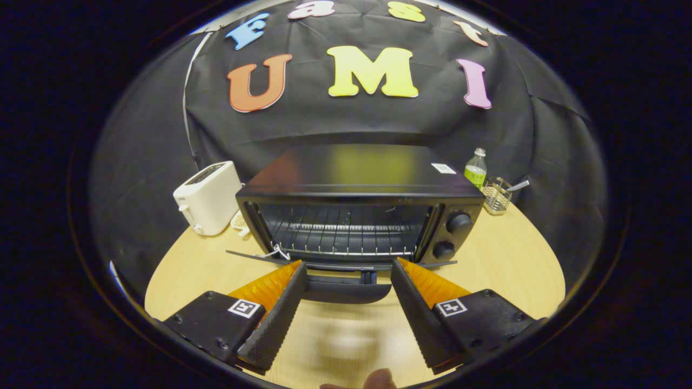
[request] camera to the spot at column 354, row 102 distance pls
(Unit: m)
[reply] 0.546 m.
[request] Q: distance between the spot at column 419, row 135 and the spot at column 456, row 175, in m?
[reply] 0.457 m.
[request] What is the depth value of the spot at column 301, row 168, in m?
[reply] 0.254 m.
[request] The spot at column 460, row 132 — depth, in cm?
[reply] 57.0 cm.
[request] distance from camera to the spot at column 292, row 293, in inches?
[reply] 3.8 in.
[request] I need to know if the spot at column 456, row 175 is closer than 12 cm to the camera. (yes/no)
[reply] No.
